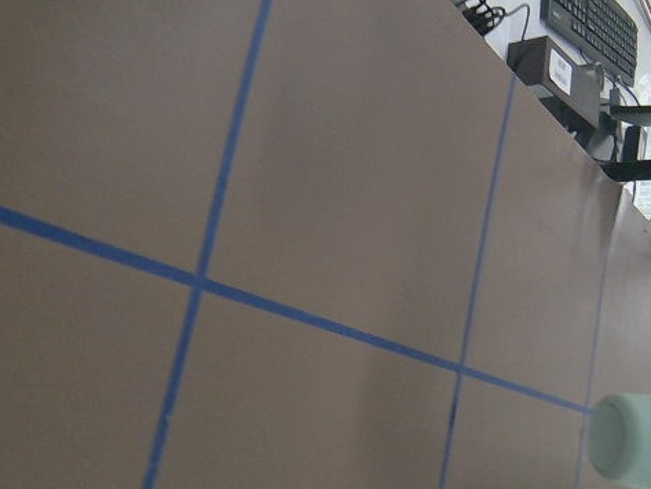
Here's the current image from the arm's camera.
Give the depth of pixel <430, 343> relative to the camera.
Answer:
Maybe 697 mm.
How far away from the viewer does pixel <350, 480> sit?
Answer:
606 mm or so.
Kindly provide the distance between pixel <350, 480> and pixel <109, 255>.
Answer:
That's roughly 319 mm.
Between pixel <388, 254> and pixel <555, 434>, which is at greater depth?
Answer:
Probably pixel <555, 434>.
